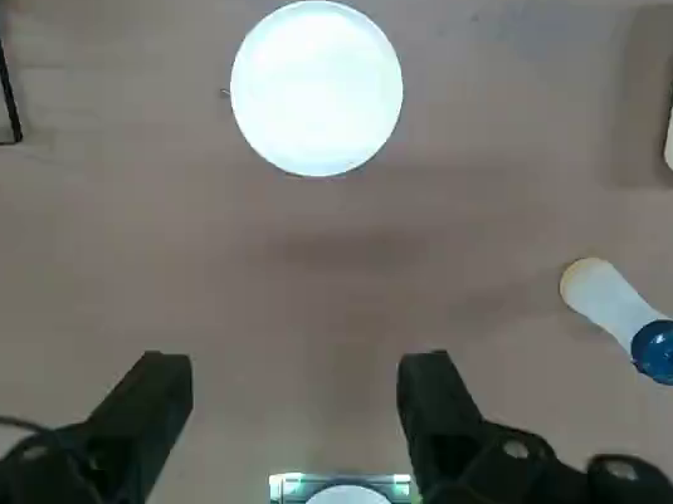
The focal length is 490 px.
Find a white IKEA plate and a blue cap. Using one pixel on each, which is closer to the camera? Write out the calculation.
White IKEA plate: at (316, 87), depth: about 53.4 cm
Blue cap: at (668, 352), depth: about 43.8 cm
Compare the depths: 43.8 < 53.4
Closer to the camera: blue cap
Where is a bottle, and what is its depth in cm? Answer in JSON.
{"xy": [617, 307], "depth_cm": 49.4}
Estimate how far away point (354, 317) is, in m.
0.613
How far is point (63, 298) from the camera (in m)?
0.612
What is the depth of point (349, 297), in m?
0.605
